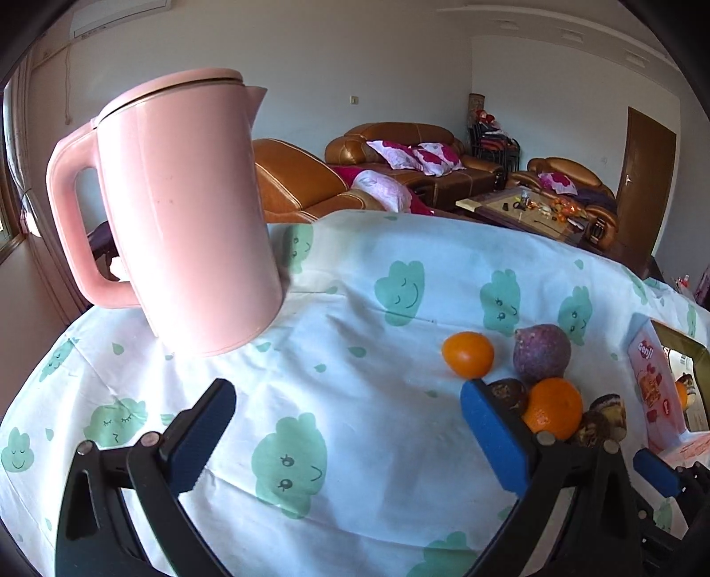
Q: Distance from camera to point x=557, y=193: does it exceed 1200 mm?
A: yes
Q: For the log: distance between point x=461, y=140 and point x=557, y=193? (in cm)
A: 177
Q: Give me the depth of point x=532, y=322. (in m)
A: 0.22
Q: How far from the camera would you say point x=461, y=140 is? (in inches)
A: 133
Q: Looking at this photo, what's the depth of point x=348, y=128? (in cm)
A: 229
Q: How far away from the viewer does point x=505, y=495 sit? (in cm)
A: 11
